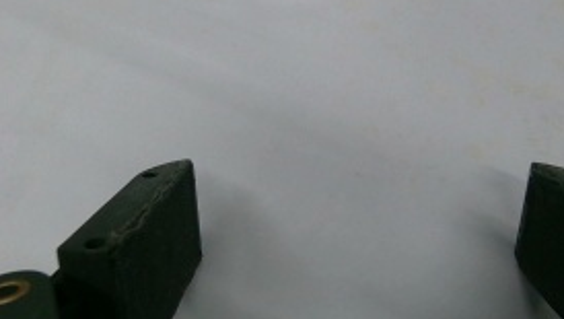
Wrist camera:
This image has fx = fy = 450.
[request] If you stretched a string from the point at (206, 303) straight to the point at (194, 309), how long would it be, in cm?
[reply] approximately 0.3 cm
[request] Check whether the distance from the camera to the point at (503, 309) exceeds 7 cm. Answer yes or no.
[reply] yes
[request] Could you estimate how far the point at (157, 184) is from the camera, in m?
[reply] approximately 0.078 m
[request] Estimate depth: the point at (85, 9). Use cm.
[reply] approximately 14.8 cm
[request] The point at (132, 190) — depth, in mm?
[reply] approximately 77 mm
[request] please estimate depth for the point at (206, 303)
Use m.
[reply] approximately 0.099 m
